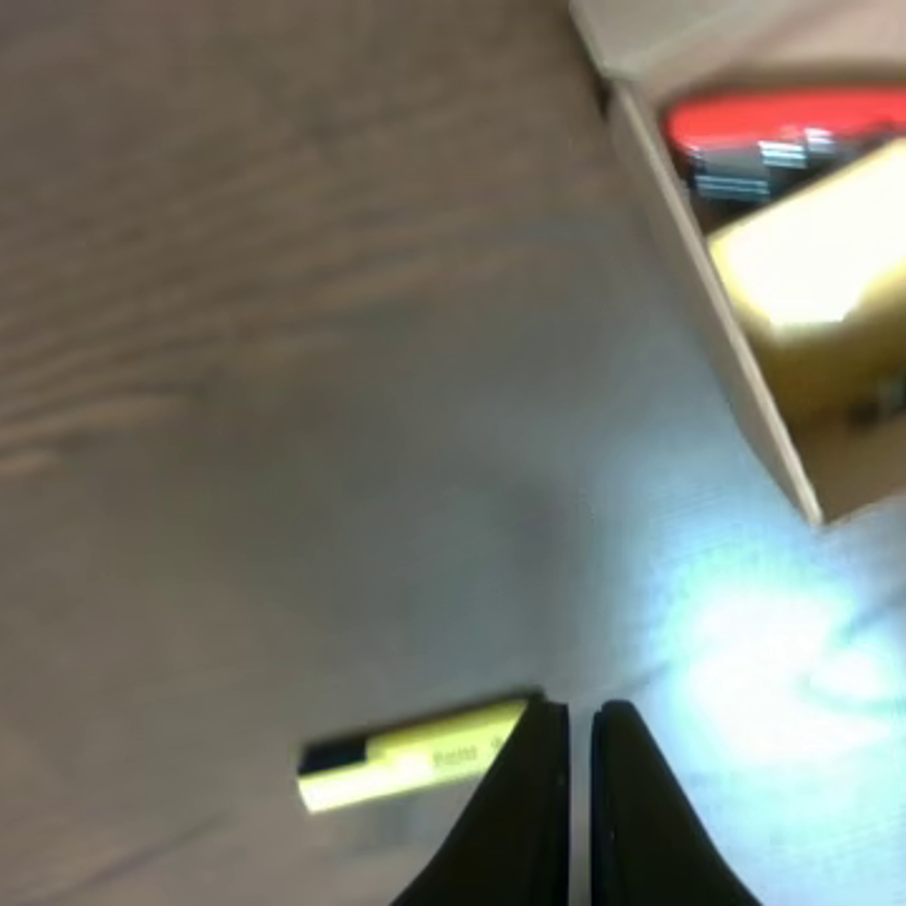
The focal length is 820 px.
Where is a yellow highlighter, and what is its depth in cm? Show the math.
Location: (426, 753)
Endpoints: (409, 723), (424, 789)
Apparent span = sqrt((424 - 409)**2 + (789 - 723)**2) = 68 px
Real span ~ 2.9 cm
Depth = focal length * real span / apparent span = 820 * 2.9 / 68 = 35.0 cm
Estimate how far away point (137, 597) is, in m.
0.350
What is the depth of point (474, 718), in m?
0.361
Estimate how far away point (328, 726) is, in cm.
36.7
